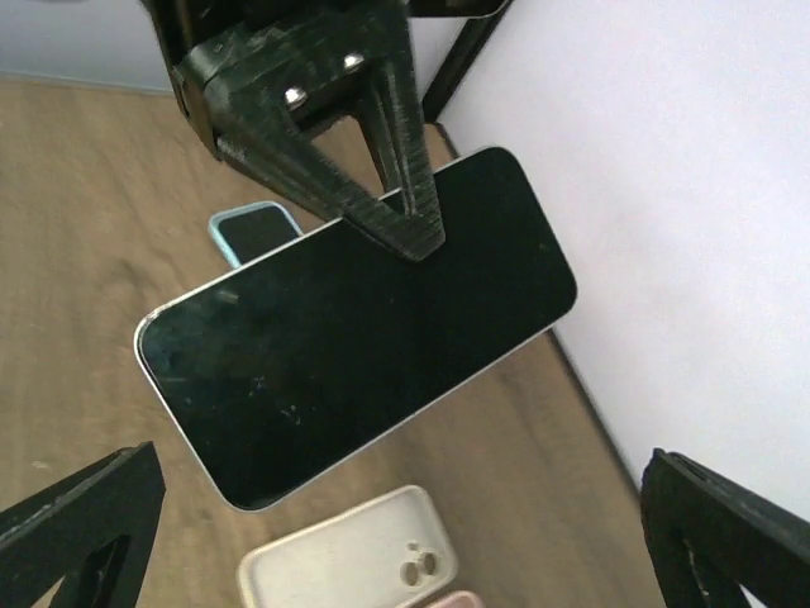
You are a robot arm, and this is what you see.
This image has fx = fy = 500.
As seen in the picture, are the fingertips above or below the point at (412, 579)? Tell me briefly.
The fingertips appear above the point at (412, 579) in the picture.
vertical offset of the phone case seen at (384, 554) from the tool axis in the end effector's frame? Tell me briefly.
Just 25.3cm down.
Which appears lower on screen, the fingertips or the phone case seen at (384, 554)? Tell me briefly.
In the photo, the phone case seen at (384, 554) appears lower than the fingertips.
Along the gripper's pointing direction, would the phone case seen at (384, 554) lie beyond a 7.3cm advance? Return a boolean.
True
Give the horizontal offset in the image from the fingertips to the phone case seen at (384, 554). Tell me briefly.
1.8cm to the left or so.
